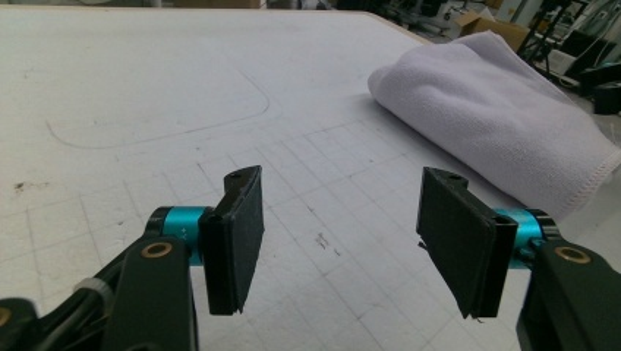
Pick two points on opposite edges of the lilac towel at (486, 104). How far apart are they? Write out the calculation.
Physical size: about 17.0 cm
Edges: (413, 50), (598, 186)
Apparent size = sqrt((598 - 413)^2 + (186 - 50)^2) = 230 px
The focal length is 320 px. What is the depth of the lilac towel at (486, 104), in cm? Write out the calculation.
Distance from the camera = focal length * physical size / apparent size = 320 * 17.0 / 230 = 23.7 cm
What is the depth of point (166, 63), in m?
0.27
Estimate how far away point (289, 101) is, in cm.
26.3
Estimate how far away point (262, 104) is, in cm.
25.1
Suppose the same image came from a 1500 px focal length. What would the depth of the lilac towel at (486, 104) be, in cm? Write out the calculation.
Distance from the camera = focal length * physical size / apparent size = 1500 * 17.0 / 230 = 110.9 cm
